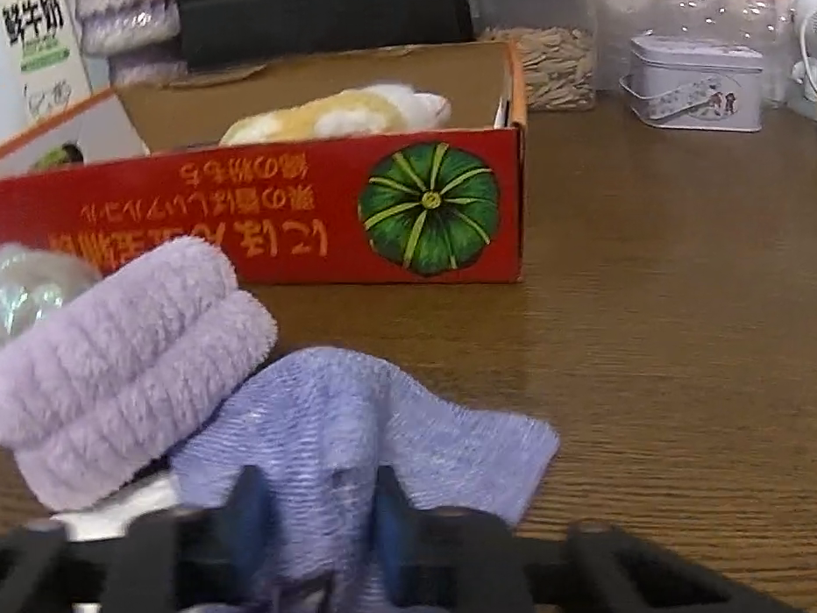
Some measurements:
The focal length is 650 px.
Which direction of camera yaw, right or left, would take the rolled lilac fleece towel located at (124, 372) farther from the middle of the image?
=> right
With sorted(objs, key=lambda o: o.x), would the rolled lilac fleece towel located at (124, 372) appear before or after a detection at the image's centre column?
=> before
If this photo were cropped to just its right half, would most of the tin located at (698, 95) survive the crop?
=> yes
